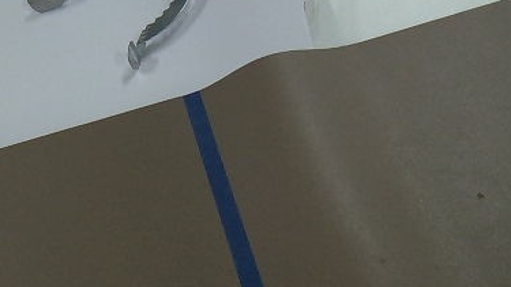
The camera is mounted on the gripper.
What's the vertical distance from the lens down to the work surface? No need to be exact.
The camera is at 28 centimeters.
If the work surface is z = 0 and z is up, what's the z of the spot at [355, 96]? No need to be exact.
Its height is 0 centimeters.
